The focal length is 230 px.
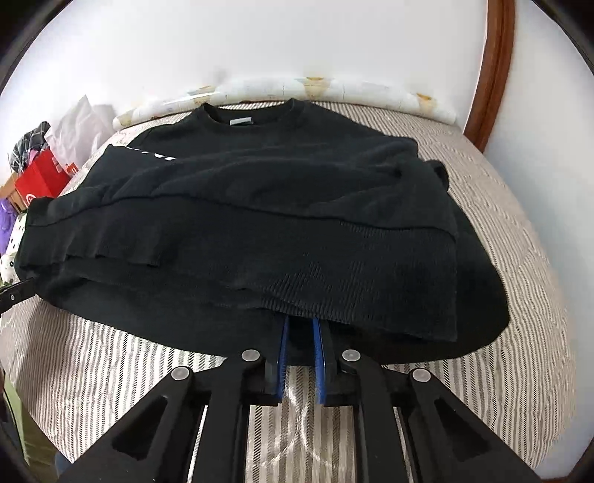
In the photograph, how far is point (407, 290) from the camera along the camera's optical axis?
0.11m

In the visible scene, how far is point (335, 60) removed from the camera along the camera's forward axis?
370 millimetres

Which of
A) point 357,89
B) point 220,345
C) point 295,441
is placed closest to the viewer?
point 295,441

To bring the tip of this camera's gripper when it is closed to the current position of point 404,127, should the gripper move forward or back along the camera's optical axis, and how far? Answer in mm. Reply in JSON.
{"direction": "forward", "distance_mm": 229}

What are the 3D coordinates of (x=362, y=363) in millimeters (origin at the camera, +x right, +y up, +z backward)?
(22, -39, -72)

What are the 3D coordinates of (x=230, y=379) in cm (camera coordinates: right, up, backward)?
(-2.3, -4.0, -6.3)

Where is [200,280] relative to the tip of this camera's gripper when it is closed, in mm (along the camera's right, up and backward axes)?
(-64, 19, -3)

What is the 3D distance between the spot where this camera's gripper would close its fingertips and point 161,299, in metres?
0.10

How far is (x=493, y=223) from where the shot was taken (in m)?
0.22

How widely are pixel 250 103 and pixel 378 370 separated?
20.66 inches

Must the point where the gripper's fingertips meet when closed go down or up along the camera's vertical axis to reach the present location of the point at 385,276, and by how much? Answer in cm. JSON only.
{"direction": "up", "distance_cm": 2.4}

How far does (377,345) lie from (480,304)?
0.11 meters

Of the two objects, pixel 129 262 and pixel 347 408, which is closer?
pixel 347 408

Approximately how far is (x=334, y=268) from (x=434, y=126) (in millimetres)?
491

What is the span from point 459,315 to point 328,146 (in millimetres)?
218

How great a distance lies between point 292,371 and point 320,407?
0.090 ft

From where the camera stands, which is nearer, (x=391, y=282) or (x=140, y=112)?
(x=391, y=282)

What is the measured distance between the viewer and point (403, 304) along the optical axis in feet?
0.37

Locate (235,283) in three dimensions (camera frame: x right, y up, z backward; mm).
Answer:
(-36, -17, -122)

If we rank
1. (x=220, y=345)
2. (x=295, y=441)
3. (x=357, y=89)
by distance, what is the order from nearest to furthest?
1. (x=295, y=441)
2. (x=220, y=345)
3. (x=357, y=89)

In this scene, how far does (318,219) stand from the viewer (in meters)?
0.14

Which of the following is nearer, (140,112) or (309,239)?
(309,239)

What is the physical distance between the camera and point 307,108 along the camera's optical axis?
28.6 centimetres

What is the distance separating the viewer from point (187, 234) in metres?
0.13

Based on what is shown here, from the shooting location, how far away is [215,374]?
0.07m

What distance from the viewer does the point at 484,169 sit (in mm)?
303

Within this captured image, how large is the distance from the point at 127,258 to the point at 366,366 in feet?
0.55
